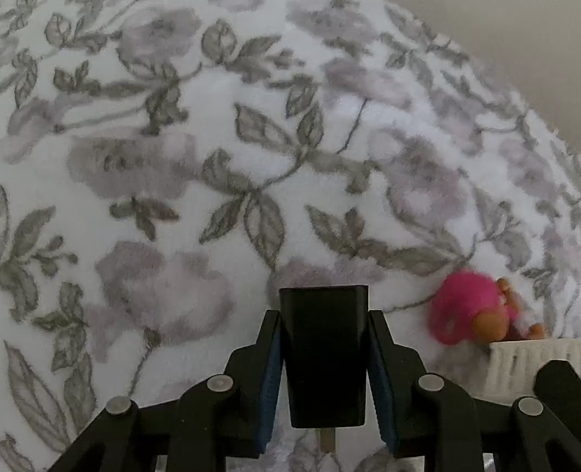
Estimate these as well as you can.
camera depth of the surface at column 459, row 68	0.249 meters
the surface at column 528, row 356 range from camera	0.118 meters
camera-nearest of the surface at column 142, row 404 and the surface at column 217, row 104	the surface at column 142, row 404
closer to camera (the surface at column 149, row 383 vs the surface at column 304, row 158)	the surface at column 149, row 383
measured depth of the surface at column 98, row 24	0.191 meters
